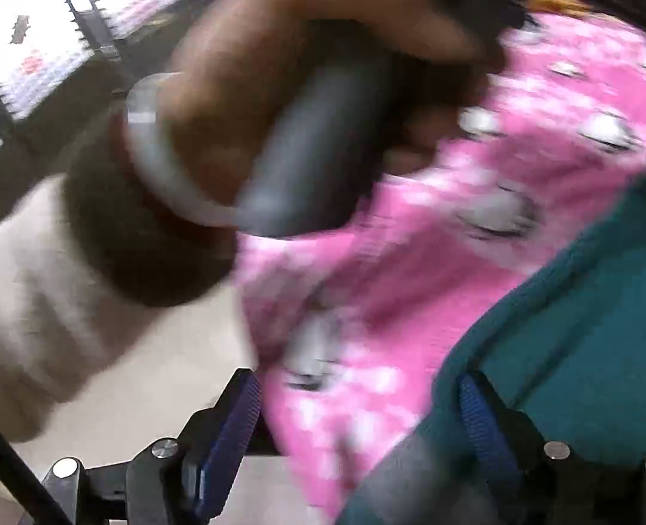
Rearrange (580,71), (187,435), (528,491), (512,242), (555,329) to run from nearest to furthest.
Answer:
(528,491) → (187,435) → (555,329) → (512,242) → (580,71)

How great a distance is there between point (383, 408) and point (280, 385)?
7.2 centimetres

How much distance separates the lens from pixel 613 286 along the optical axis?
12.7 centimetres

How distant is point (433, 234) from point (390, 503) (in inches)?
6.09

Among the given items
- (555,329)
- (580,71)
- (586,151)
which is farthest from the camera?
(580,71)

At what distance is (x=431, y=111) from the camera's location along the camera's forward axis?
0.109m

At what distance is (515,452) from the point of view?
0.221 ft

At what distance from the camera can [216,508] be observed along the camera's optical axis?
0.068 metres

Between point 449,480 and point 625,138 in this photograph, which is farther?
point 625,138

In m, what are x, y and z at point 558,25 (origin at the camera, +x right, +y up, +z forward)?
(0.271, 0.291, 0.305)

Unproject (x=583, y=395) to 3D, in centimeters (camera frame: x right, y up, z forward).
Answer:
(9.9, -5.0, 10.8)

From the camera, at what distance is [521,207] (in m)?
0.202

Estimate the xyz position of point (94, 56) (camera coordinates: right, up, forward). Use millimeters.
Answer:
(-1301, 1155, 1530)

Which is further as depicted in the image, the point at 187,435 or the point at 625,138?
the point at 625,138

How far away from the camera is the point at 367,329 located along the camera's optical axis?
0.194 metres

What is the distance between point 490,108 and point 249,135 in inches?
10.90

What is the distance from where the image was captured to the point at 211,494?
0.068m

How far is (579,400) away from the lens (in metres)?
0.108

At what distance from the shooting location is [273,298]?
251 mm

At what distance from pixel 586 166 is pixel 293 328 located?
23.1 centimetres

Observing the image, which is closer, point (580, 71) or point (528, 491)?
point (528, 491)

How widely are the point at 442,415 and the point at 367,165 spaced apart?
0.096 m

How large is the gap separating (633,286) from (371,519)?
15.1 cm
